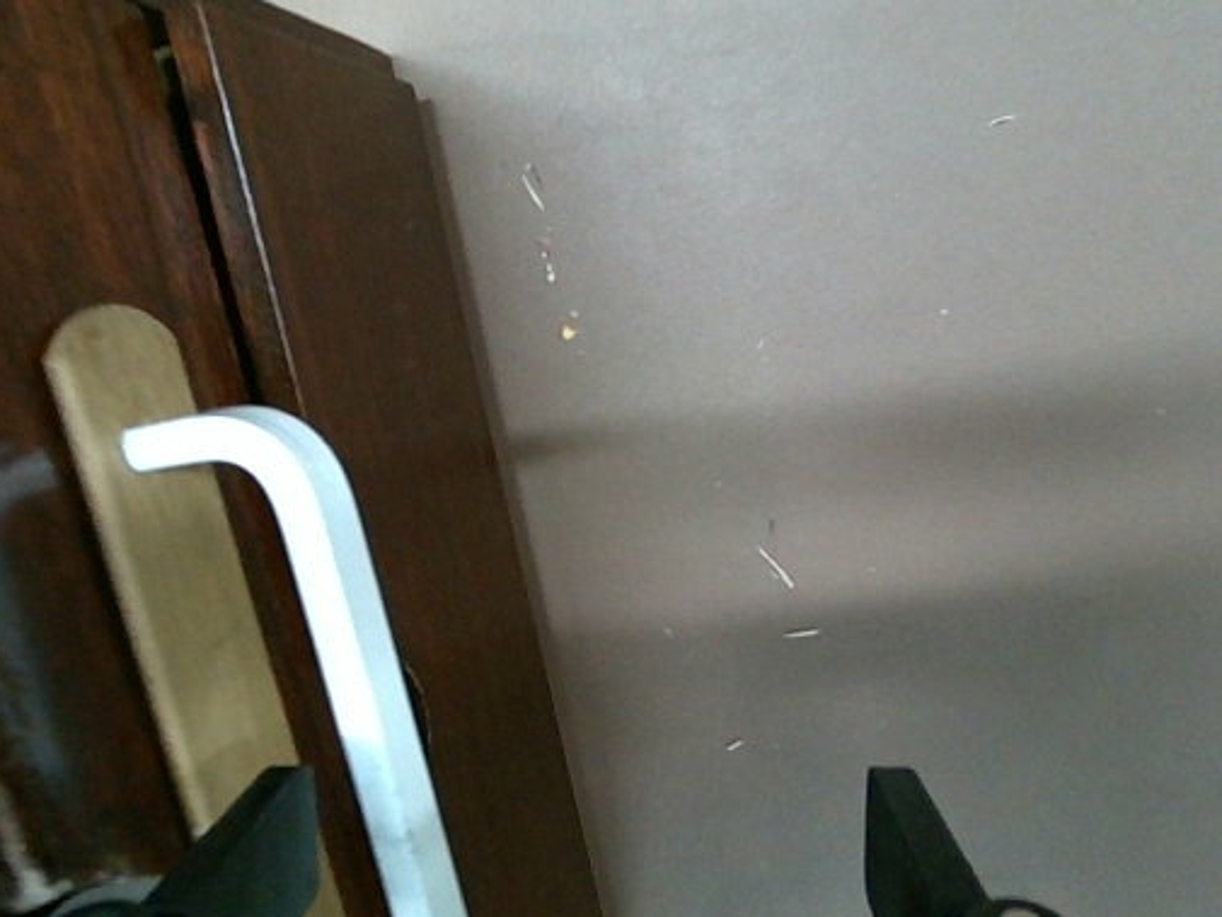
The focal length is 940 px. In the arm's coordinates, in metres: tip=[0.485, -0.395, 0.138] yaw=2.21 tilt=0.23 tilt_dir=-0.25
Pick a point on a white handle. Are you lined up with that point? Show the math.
White handle: pixel (260, 439)
Going straight down, the gripper lands at: (700, 523)
Offset right in the image ~ -0.049 m
Offset up in the image ~ 0.064 m
Image right, in the arm's axes = (cos(yaw), sin(yaw)) = (cos(2.21), sin(2.21)) = (-0.597, 0.803)
Image up, in the arm's axes = (-sin(yaw), cos(yaw)) = (-0.803, -0.597)
Move = offset right * image right + offset up * image up = -0.049 * (-0.597, 0.803) + 0.064 * (-0.803, -0.597) = (-0.022, -0.078) m
Target = tip + move = (0.485, -0.395) + (-0.022, -0.078) = (0.463, -0.473) m
Length of the move = sqrt((-0.022)**2 + (-0.078)**2) = 0.081 m
Lined up (within 0.02 m)? 0.081 >= 0.02, so no
